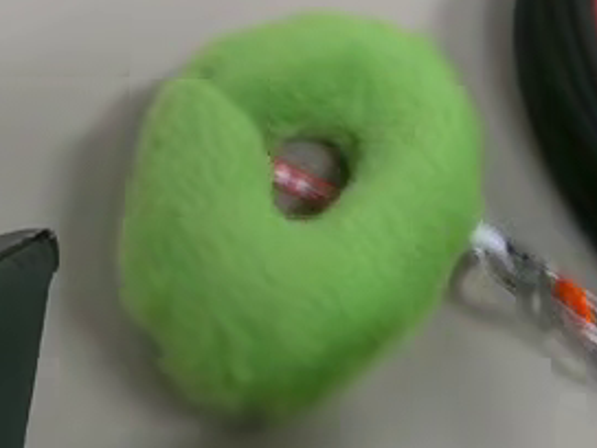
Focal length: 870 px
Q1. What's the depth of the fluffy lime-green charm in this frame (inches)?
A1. The range from the camera to the fluffy lime-green charm is 4.8 inches.

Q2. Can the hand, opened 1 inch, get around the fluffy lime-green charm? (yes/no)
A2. No

